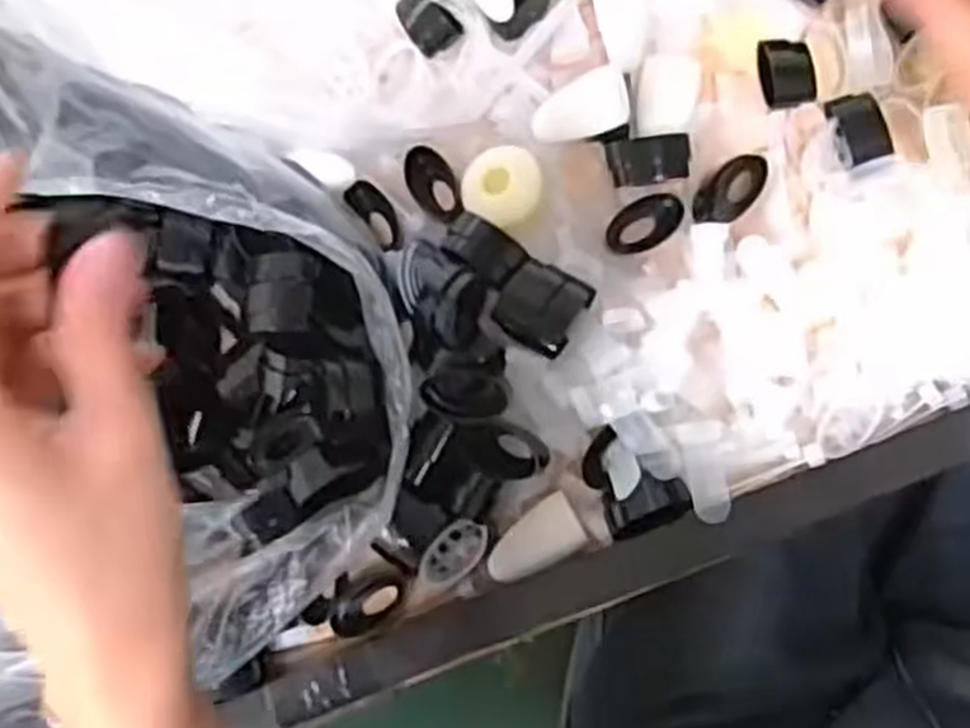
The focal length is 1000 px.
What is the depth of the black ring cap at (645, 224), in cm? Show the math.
Edge pixels: (605, 243), (684, 204)
Physical span ≈ 3.5 cm
Apparent span = √((684 - 605)² + (243 - 204)²) = 88 px
Distance = focal length × physical span / apparent span = 1000 × 3.5 / 88 = 39.8 cm
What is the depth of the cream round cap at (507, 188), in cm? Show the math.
Edge pixels: (507, 144), (507, 232)
Physical span ≈ 3.5 cm
Apparent span = 232 - 144 = 88 px
Distance = focal length × physical span / apparent span = 1000 × 3.5 / 88 = 39.8 cm
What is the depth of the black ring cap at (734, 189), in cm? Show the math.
Edge pixels: (693, 222), (766, 159)
Physical span ≈ 3.9 cm
Apparent span = √((766 - 693)² + (222 - 159)²) = 96 px
Distance = focal length × physical span / apparent span = 1000 × 3.9 / 96 = 40.6 cm
